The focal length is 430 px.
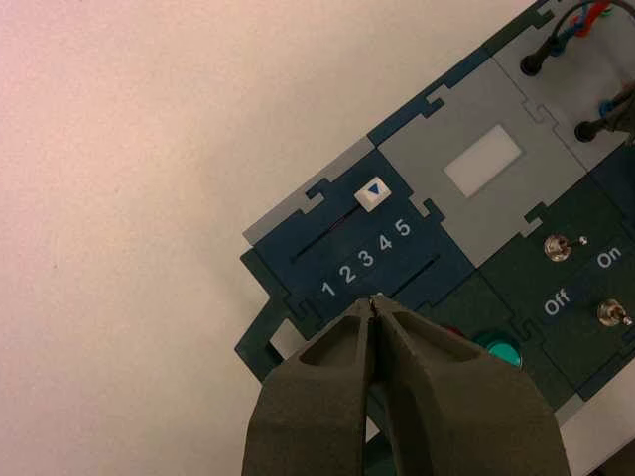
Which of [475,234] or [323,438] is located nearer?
[323,438]

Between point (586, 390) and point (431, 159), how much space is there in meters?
0.18

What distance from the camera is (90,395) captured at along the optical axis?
1.134ft

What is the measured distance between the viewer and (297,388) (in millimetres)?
66

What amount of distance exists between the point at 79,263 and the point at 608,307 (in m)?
0.38

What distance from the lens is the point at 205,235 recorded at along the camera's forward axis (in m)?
0.35

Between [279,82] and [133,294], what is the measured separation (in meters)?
0.21

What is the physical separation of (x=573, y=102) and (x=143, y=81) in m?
0.33

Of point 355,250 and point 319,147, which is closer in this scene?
point 355,250

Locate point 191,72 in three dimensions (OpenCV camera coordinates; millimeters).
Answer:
(-104, -138, 363)

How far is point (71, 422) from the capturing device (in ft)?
1.13

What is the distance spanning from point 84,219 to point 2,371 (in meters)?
0.13

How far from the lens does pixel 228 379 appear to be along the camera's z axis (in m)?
0.35

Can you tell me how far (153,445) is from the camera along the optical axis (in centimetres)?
34.3

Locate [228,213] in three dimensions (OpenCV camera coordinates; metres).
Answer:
(-0.071, -0.020, 0.355)

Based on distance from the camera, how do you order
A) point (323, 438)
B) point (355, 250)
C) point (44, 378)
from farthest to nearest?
point (44, 378), point (355, 250), point (323, 438)

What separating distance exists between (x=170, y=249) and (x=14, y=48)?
0.21m

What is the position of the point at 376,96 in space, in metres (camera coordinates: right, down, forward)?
(0.051, -0.120, 0.362)

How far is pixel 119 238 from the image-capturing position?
0.35m

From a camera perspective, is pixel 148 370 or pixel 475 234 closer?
pixel 475 234

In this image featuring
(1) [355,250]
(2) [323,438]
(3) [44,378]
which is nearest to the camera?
(2) [323,438]

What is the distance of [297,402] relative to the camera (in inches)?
2.55

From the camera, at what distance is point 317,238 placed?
0.27 m
